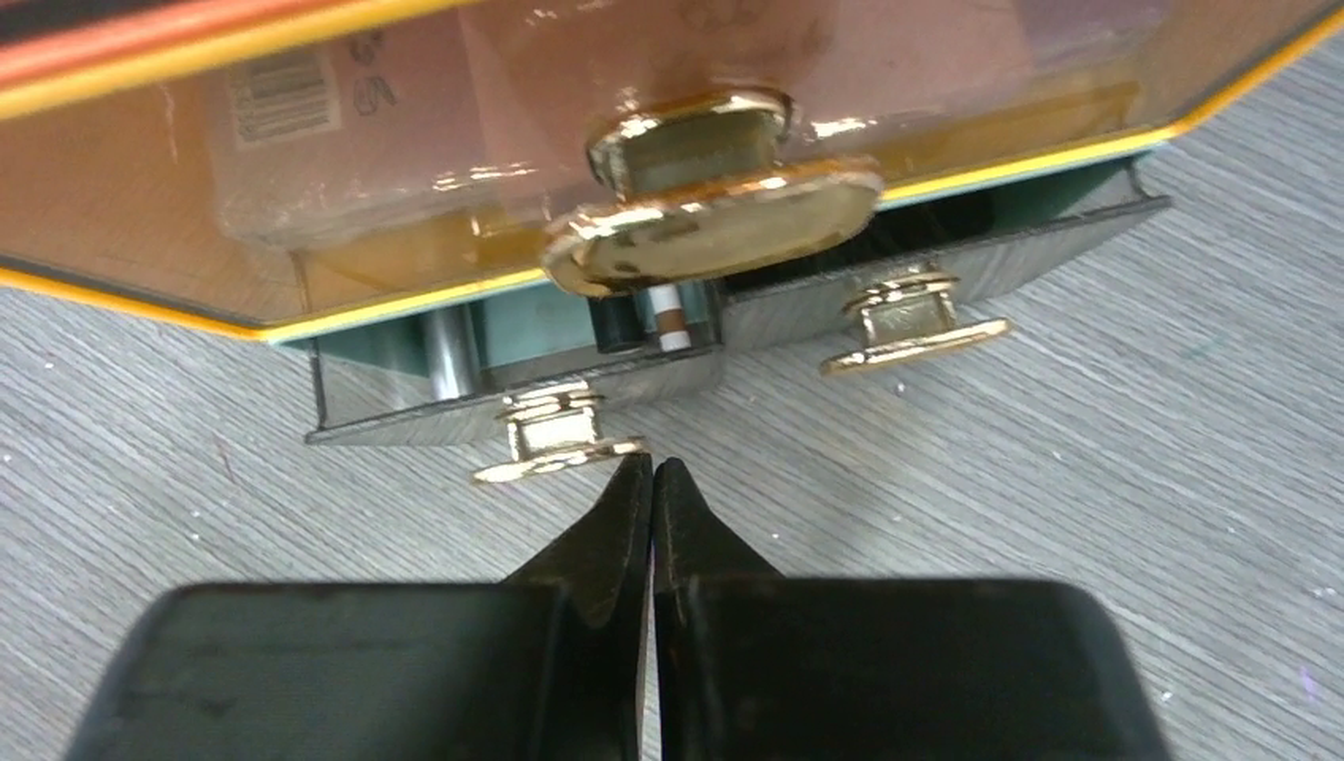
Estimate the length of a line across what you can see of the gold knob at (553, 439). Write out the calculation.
Real size ≈ 1.7 cm
Edges: (542, 388), (560, 468)
Size in pixels = √((560 - 542)² + (468 - 388)²) = 82 px
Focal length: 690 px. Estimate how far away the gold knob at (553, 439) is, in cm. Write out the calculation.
Depth = focal length × real size / size in pixels = 690 × 1.7 / 82 = 14.3 cm
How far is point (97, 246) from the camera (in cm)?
7.8
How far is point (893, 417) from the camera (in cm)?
18.6
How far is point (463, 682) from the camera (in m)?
0.031
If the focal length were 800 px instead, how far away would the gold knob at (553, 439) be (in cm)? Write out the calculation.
Depth = focal length × real size / size in pixels = 800 × 1.7 / 82 = 16.6 cm
